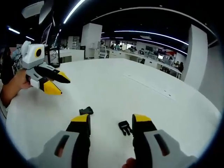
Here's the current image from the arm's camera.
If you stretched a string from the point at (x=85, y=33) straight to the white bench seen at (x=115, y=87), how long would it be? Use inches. about 204.2 in
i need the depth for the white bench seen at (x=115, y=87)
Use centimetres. about 26.6 cm
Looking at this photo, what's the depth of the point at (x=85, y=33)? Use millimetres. about 3851 mm
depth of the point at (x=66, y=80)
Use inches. about 7.6 in
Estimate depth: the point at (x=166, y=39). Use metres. about 3.439 m
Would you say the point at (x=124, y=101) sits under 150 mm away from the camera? no
